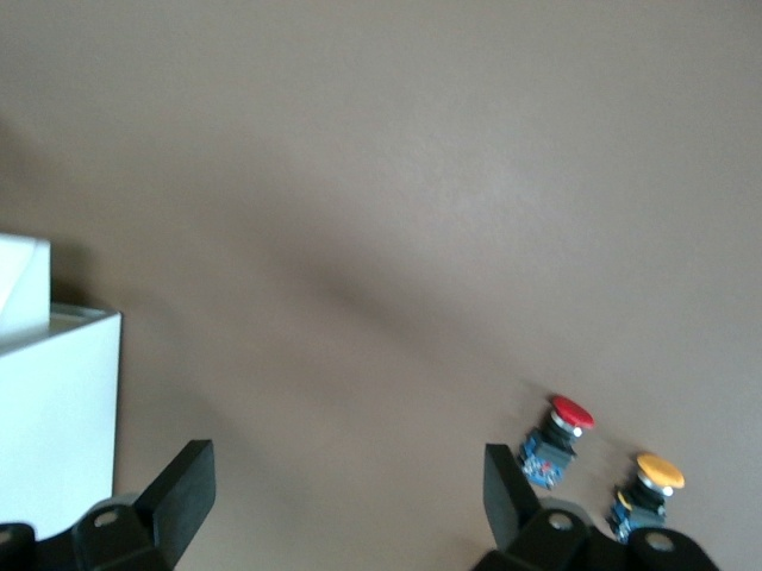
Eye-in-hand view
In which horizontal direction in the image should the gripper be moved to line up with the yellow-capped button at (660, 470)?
right

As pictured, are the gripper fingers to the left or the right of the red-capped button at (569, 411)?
left

